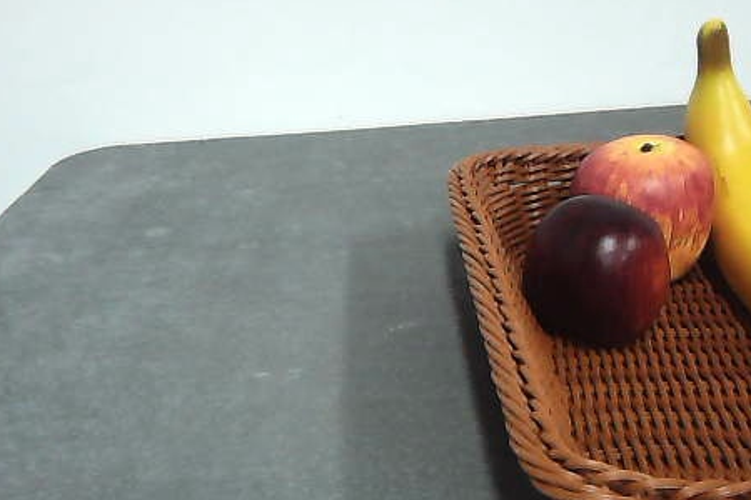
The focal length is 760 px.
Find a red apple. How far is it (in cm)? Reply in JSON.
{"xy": [656, 172], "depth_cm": 35.7}
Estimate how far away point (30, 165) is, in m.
0.72
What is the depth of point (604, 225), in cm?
32.4
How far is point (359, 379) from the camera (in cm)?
36.2
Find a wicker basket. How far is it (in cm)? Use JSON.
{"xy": [701, 455], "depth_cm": 28.1}
